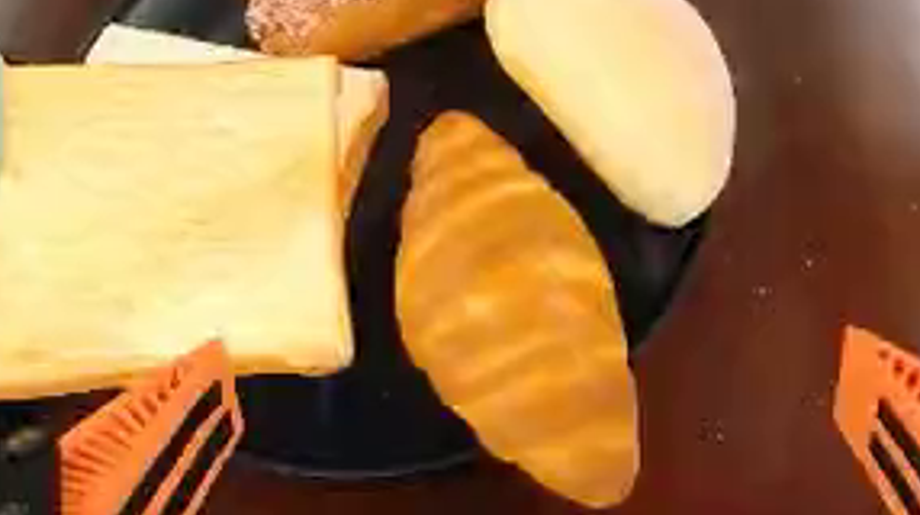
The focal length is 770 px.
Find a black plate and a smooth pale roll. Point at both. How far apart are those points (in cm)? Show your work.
Black plate: pixel (371, 420), depth ≈ 25.7 cm
Smooth pale roll: pixel (616, 56), depth ≈ 25.8 cm
Gap across the image ≈ 14.7 cm
Depth gap = 25.8 - 25.7 = 0.1 cm
Distance = √(gap across the image² + depth gap²) = √(14.7² + 0.1²) = 14.7 cm
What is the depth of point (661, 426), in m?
0.262
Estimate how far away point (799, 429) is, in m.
0.261
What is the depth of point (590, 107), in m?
0.261
